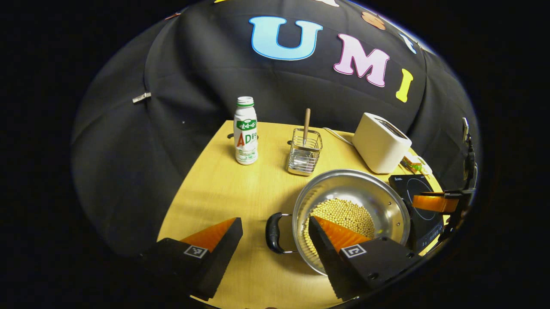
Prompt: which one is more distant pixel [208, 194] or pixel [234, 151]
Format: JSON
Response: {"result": "pixel [234, 151]"}

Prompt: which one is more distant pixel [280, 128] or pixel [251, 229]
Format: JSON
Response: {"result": "pixel [280, 128]"}

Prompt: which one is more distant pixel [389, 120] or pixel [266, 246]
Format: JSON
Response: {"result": "pixel [389, 120]"}

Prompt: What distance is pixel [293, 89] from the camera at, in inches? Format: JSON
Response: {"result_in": 23}

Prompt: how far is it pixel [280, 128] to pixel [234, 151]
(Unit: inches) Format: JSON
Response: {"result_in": 10}

